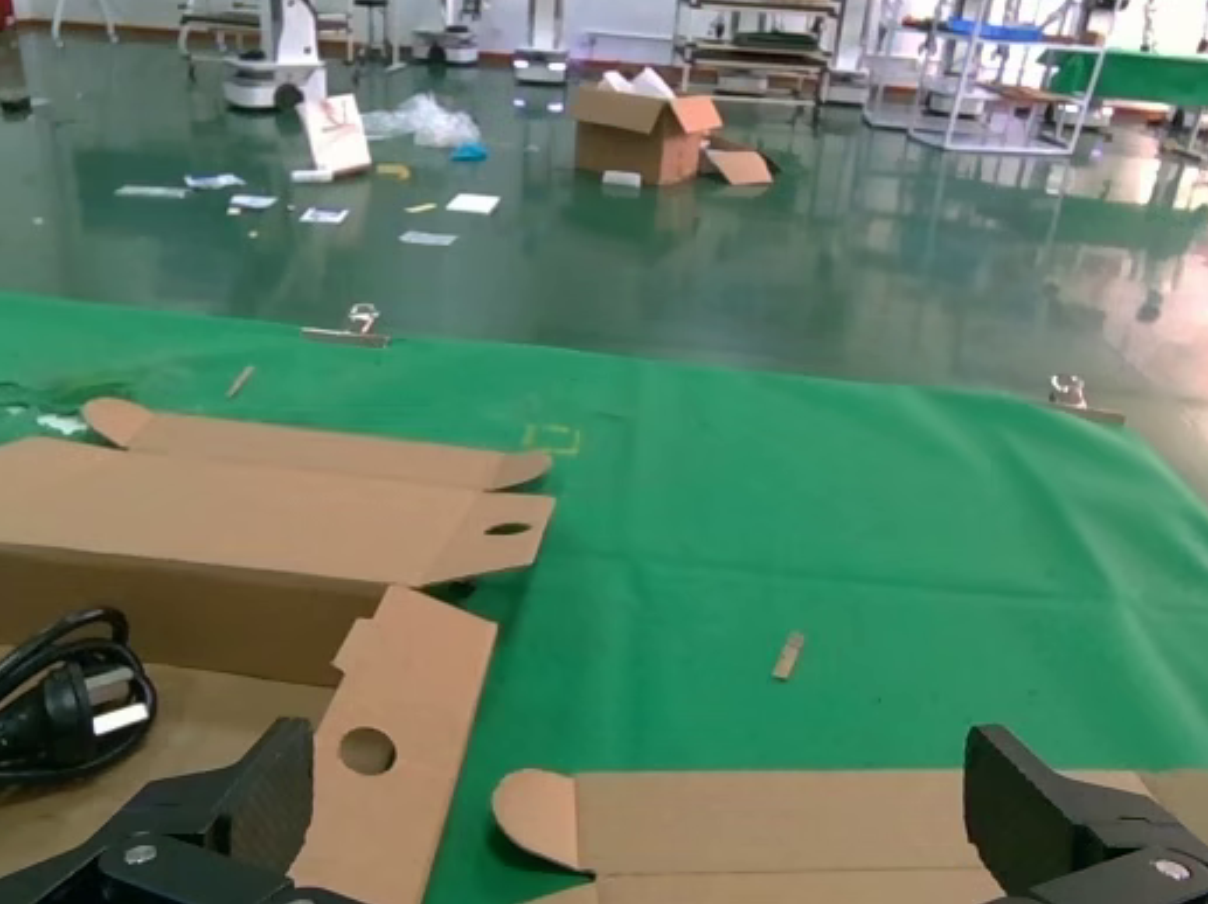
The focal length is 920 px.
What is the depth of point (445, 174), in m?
4.069
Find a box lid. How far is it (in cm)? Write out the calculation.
Pixel: (136, 428)
Edge pixels: (84, 420), (538, 478)
Size in pixels = √((538 - 84)² + (478 - 420)²) = 458 px
Real size ≈ 29.9 cm
Distance = focal length · real size / size in pixels = 920 · 29.9 / 458 = 60.1 cm
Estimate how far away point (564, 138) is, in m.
4.717
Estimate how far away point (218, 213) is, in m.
3.407
